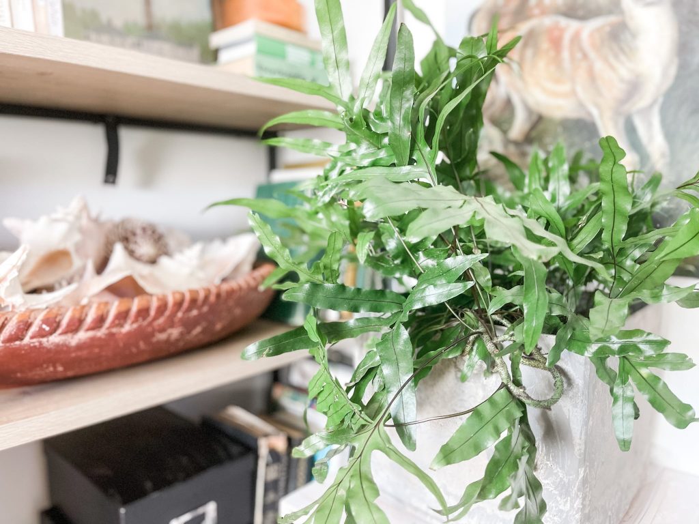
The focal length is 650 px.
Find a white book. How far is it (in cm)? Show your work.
Position in the image: (259, 28)
Endpoints: (210, 34), (319, 42)
Span in pixels = √((319 − 210)² + (42 − 34)²) = 109 px
Actual span ≈ 13.9 cm
Distance from the camera = focal length × actual span ÷ span in pixels = 650 × 13.9 ÷ 109 = 82.9 cm
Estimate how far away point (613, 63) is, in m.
0.721
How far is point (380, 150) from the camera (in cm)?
52.9
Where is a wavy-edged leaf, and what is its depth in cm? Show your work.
Position in the image: (403, 96)
Endpoints: (400, 165), (404, 24)
Span in pixels = √((404 − 400)² + (165 − 24)²) = 141 px
Actual span ≈ 11.1 cm
Distance from the camera = focal length × actual span ÷ span in pixels = 650 × 11.1 ÷ 141 = 51.2 cm
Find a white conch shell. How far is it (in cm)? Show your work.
Position in the image: (186, 265)
Endpoints: (100, 275), (255, 256)
Span in pixels = √((255 − 100)² + (275 − 256)²) = 156 px
Actual span ≈ 17.6 cm
Distance from the camera = focal length × actual span ÷ span in pixels = 650 × 17.6 ÷ 156 = 73.3 cm
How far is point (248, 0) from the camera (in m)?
0.837
